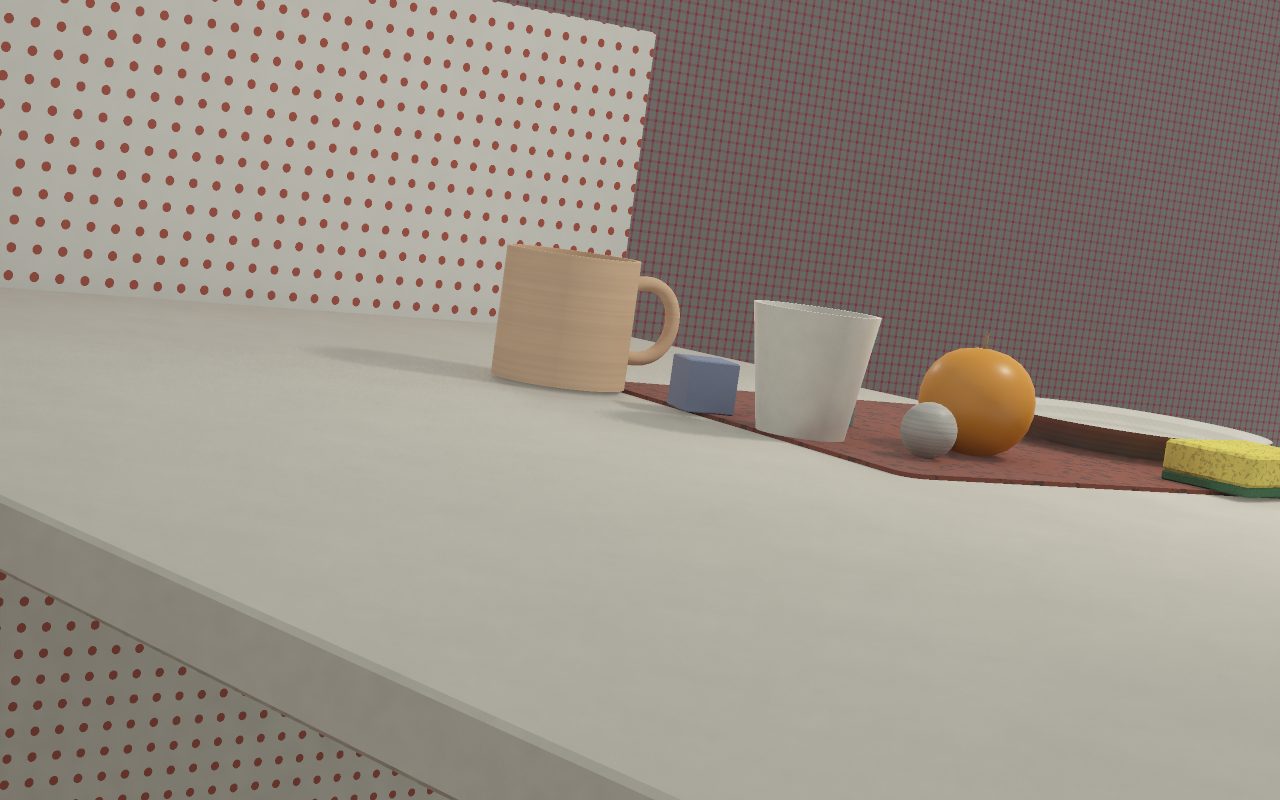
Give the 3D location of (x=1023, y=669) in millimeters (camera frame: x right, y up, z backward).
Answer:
(129, -91, -733)

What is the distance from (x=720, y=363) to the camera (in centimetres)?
138.9

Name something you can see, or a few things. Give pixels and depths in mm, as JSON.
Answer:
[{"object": "plate", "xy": [1121, 421], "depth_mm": 1622}, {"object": "sponge", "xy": [1224, 466], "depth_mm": 1344}]

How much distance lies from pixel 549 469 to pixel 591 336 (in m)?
0.376

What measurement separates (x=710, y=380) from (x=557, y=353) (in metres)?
0.106

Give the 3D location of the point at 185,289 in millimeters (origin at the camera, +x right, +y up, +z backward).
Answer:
(-361, 88, -1730)

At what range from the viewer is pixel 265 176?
1761mm

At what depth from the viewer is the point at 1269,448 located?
4.601 ft

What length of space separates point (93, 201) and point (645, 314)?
383.6 cm

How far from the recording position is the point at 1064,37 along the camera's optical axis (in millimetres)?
6045

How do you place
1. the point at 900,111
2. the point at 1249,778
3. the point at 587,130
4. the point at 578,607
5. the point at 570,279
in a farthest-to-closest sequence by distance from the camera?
the point at 900,111, the point at 587,130, the point at 570,279, the point at 578,607, the point at 1249,778

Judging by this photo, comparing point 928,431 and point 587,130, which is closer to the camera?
point 928,431

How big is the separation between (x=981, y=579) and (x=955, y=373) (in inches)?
17.31

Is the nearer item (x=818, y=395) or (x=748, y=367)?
(x=818, y=395)

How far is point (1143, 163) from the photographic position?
6274 millimetres

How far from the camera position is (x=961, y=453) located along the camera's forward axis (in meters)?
1.360

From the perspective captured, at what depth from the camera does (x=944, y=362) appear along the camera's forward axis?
1346 millimetres

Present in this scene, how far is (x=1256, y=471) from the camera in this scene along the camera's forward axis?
1335mm
